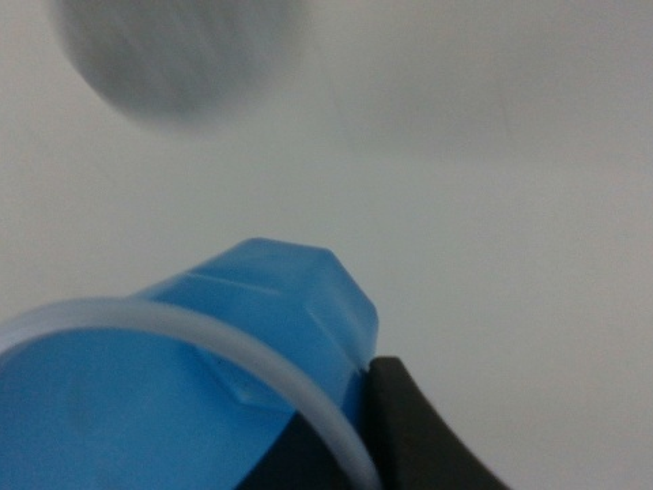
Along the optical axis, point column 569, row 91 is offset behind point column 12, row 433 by seven centimetres.
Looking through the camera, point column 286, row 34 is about twenty-two centimetres away.
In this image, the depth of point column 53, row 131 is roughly twenty-five centimetres.
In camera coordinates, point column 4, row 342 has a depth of twenty-three centimetres.
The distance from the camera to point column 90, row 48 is twenty-four centimetres.
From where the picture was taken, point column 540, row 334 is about twenty-three centimetres away.
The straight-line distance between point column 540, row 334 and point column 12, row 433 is seventeen centimetres.
